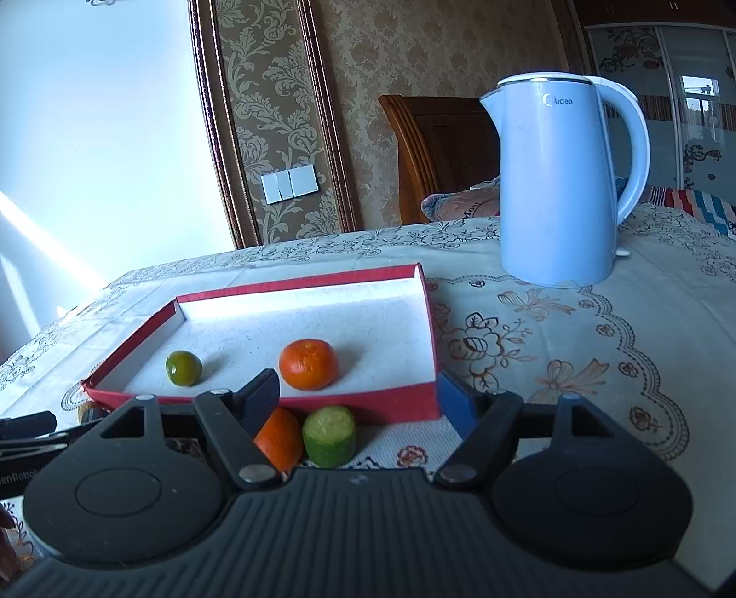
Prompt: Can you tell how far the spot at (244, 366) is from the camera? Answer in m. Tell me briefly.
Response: Looking through the camera, the spot at (244, 366) is about 0.301 metres away.

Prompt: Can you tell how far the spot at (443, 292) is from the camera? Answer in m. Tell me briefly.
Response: Looking through the camera, the spot at (443, 292) is about 0.367 metres away.

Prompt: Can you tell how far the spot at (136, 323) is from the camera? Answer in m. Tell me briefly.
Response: Looking through the camera, the spot at (136, 323) is about 0.449 metres away.

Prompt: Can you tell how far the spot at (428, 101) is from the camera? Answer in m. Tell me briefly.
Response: Looking through the camera, the spot at (428, 101) is about 1.218 metres away.

